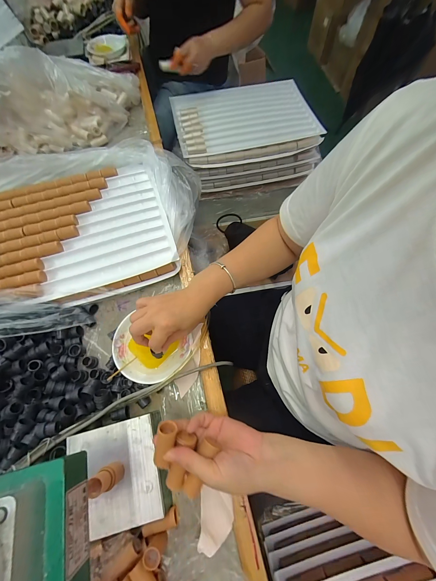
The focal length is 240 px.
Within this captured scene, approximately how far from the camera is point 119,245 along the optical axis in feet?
1.59

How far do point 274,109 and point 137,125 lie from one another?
458mm

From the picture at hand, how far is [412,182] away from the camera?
0.18m

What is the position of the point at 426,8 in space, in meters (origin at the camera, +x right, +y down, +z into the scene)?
(0.989, -1.338, 1.124)

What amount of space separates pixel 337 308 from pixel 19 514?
296 mm

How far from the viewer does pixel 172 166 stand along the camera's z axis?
589 millimetres

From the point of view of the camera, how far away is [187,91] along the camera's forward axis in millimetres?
872

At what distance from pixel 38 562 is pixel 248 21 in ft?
4.05

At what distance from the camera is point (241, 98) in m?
0.83

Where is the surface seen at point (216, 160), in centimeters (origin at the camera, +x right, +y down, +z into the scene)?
(-0.5, -40.6, 74.3)

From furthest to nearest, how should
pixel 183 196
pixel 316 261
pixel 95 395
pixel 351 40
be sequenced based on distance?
pixel 351 40
pixel 183 196
pixel 95 395
pixel 316 261

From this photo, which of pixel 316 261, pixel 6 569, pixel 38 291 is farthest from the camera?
pixel 38 291

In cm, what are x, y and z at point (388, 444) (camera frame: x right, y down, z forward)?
(14.4, 13.0, 20.0)

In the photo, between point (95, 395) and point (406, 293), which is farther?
point (95, 395)

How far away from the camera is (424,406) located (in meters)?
0.17

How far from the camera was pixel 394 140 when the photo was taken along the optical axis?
19.3cm

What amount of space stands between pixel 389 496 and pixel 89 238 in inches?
24.03

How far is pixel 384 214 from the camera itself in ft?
0.65

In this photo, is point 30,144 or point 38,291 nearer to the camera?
point 38,291

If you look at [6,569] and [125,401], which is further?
[125,401]

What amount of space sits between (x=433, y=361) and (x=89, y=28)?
1.44m

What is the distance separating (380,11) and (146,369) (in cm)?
225.5

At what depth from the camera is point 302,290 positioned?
28.0cm
